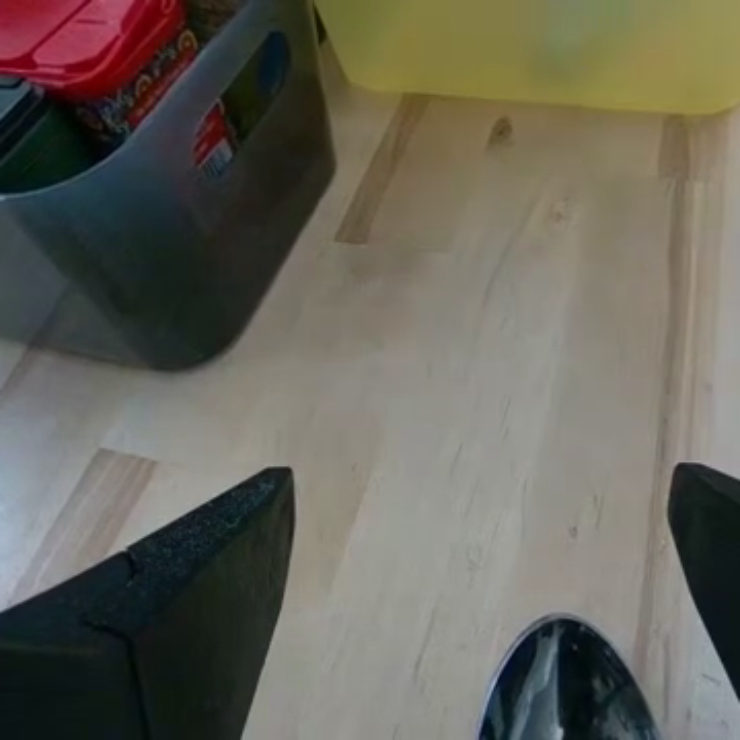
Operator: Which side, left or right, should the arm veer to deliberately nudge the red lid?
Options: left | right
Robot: left
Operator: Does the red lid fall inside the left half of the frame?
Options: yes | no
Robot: yes
